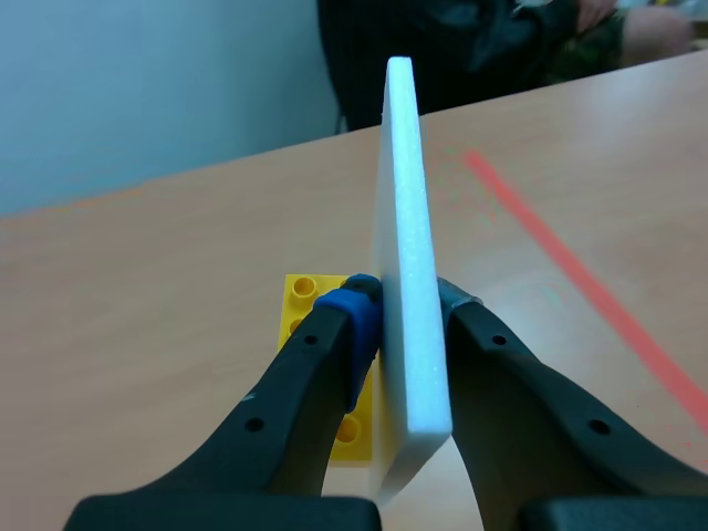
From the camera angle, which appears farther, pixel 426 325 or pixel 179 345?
pixel 179 345

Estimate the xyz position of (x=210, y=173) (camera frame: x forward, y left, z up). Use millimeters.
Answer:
(458, 155, 107)

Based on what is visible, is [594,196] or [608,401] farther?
[594,196]

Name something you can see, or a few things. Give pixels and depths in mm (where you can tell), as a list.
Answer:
- white board (412, 211): 98 mm
- yellow studded brick (301, 302)

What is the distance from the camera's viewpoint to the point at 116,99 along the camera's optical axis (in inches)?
25.34

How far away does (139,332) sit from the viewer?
33.5 cm

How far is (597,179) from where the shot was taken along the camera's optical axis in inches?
15.91

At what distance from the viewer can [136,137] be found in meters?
0.694

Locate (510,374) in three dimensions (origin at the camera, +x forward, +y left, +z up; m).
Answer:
(0.081, -0.028, -0.019)

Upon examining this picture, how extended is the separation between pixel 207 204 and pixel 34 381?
205 millimetres

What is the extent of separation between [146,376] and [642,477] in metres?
0.320

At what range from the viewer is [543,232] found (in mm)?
367

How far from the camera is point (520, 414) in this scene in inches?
3.06

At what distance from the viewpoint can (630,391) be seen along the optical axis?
277mm

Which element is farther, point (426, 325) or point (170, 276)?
point (170, 276)

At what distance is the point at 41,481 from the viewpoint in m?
0.269

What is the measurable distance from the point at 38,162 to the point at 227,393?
1.881 feet

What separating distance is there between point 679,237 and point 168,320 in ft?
1.370
